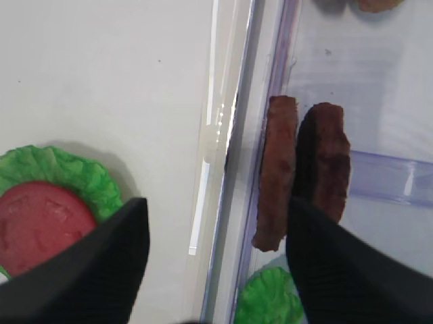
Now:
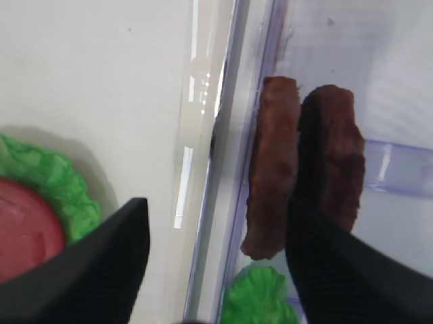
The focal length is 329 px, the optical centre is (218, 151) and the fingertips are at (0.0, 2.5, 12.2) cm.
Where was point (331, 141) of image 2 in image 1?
[322, 144]
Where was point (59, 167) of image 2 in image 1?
[97, 175]
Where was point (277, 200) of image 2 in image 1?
[279, 192]
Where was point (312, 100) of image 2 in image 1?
[310, 115]
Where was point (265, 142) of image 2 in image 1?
[269, 145]
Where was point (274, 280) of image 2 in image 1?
[282, 278]
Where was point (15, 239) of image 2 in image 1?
[58, 237]
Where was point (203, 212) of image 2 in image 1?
[219, 218]
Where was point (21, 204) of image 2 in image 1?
[65, 206]
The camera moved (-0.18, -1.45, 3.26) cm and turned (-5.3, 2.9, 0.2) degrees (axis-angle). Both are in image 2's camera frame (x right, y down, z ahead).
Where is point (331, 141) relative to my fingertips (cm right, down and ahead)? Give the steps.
Match in image 1: (322, 144)
Lens distortion: small
With the camera's turn undone = (322, 144) rotated by (5.3, -2.9, -0.2) degrees = (304, 113)
Parallax in y = 113 − 141 = -28 px
Pixels from centre = 113 − 151 = -38 px
Depth = (focal length × move down − pixels from centre × move ahead) / parallax = (329 × (-1.45) − (-38) × 3.26) / (-28) = (-477.05 − (-123.88)) / (-28) = -353.17 / (-28) = 12.6 cm
Right of the camera = (x − centre x) × depth / focal length = (331 − 218) × 12.6 / 329 = 4.3 cm
Down from the camera = (y − centre y) × depth / focal length = (141 − 151) × 12.6 / 329 = -0.4 cm
From the fingertips = (right, down, depth) − fingertips = (4.3, -0.4, 12.6) − (0.0, 2.5, 12.2) = (4.3, -2.9, 0.4) cm
Between the fingers? no
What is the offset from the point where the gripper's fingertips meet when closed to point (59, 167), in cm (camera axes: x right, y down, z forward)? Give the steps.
Match in image 1: (97, 175)
Lens distortion: small
With the camera's turn undone = (97, 175) rotated by (5.3, -2.9, -0.2) degrees = (78, 145)
Parallax in y = 145 − 167 = -22 px
Pixels from centre = 145 − 151 = -6 px
Depth = (focal length × move down − pixels from centre × move ahead) / parallax = (329 × (-1.45) − (-6) × 3.26) / (-22) = (-477.05 − (-19.56)) / (-22) = -457.49 / (-22) = 20.8 cm
Right of the camera = (x − centre x) × depth / focal length = (59 − 218) × 20.8 / 329 = -10.1 cm
Down from the camera = (y − centre y) × depth / focal length = (167 − 151) × 20.8 / 329 = 1.0 cm
From the fingertips = (right, down, depth) − fingertips = (-10.1, 1.0, 20.8) − (0.0, 2.5, 12.2) = (-10.1, -1.5, 8.6) cm
Between the fingers? no
